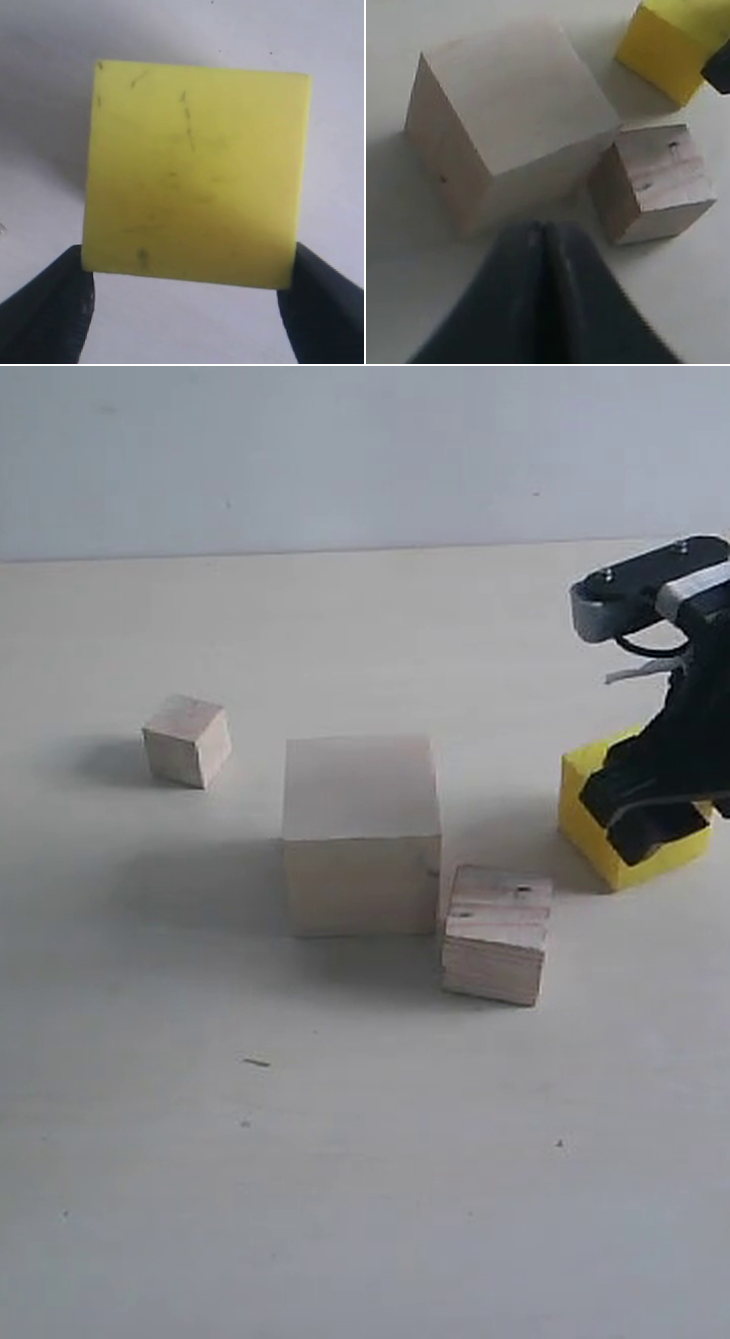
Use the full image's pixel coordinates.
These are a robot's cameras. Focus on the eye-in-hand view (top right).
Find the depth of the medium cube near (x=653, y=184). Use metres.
Looking through the camera, the medium cube near (x=653, y=184) is about 0.413 m away.
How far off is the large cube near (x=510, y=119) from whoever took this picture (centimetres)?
The z-distance from the camera to the large cube near (x=510, y=119) is 37.5 cm.
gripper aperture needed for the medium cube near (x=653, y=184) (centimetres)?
The width across the medium cube near (x=653, y=184) works out to 6.8 cm.
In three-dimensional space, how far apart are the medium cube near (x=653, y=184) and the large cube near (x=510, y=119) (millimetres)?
The vector from the medium cube near (x=653, y=184) to the large cube near (x=510, y=119) has a length of 93 mm.
